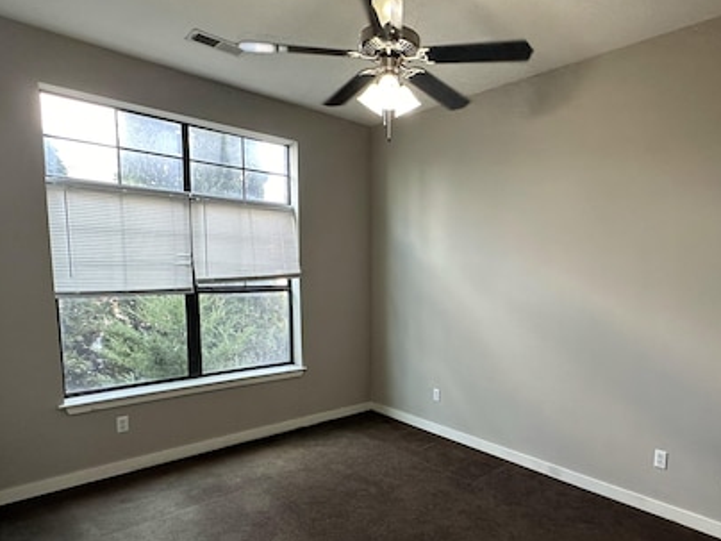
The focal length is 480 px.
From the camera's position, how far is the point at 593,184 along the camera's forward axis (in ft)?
9.68

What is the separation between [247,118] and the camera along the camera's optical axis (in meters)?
4.08

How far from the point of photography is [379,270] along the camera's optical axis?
4.69m

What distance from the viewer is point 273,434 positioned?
4.17 metres

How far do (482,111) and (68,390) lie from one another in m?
3.46

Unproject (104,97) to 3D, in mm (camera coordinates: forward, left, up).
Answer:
(3516, 1566, 1064)

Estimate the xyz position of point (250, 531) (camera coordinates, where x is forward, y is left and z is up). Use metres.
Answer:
(2.68, 0.59, -1.45)

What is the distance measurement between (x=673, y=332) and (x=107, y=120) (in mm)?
3838

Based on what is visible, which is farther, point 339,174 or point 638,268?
point 339,174

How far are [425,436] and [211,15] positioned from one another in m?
3.28

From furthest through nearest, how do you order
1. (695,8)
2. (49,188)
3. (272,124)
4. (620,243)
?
(272,124) > (49,188) > (620,243) > (695,8)

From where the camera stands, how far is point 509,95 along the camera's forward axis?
11.5ft

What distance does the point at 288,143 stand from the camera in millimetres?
4380

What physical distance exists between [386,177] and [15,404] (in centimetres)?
315

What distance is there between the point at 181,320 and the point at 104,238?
0.77m

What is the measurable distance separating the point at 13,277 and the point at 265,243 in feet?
5.30

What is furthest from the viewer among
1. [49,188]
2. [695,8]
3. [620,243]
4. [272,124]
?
[272,124]

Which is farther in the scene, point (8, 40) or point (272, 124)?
point (272, 124)

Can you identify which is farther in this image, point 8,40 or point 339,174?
point 339,174

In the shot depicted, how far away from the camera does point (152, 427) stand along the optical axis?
3.64m

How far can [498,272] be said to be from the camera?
3.53 metres

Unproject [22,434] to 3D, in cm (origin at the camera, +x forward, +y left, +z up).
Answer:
(320, 199, -101)

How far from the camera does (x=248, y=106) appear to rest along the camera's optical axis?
13.4 feet
